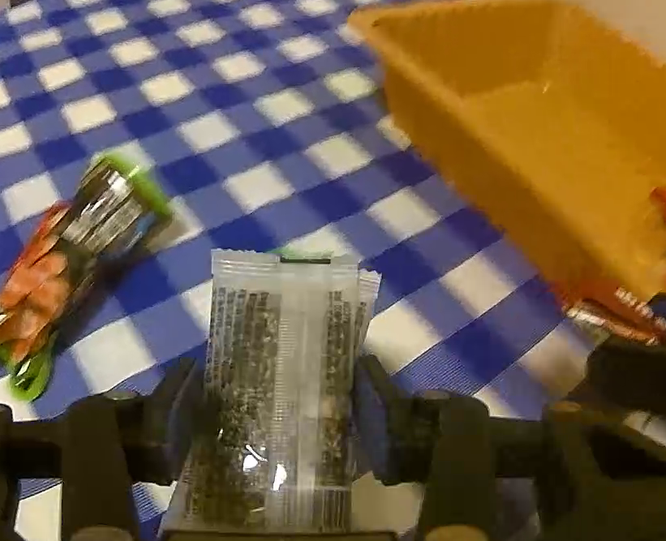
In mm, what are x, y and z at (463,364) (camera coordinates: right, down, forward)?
(57, 41, 258)

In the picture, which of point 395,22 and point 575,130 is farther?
point 575,130

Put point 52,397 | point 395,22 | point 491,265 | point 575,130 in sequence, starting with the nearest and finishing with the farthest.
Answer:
point 52,397 → point 491,265 → point 395,22 → point 575,130

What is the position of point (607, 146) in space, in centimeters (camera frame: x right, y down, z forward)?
(19.5, -8.3, 38.8)

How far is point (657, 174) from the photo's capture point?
1.231ft

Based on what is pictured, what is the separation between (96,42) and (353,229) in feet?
0.808

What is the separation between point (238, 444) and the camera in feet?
0.467

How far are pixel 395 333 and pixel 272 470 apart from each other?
0.436 ft

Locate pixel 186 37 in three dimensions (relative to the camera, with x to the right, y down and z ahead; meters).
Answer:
(-0.105, -0.169, 0.408)

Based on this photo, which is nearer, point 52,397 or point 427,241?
point 52,397

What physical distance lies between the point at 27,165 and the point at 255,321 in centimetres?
22.2

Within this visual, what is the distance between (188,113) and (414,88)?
0.136 m

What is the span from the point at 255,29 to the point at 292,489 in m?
0.373

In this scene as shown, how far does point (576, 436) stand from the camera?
0.088m

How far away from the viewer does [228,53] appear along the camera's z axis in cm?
40.0

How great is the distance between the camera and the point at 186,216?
29.5 cm

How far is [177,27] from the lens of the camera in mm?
415

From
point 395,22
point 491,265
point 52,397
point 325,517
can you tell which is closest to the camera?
point 325,517

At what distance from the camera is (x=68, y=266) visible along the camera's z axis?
0.230 meters

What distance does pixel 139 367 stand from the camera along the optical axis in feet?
0.777

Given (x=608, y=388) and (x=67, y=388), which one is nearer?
(x=608, y=388)

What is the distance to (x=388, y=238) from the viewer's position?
0.998ft

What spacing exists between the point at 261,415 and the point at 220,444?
12 millimetres
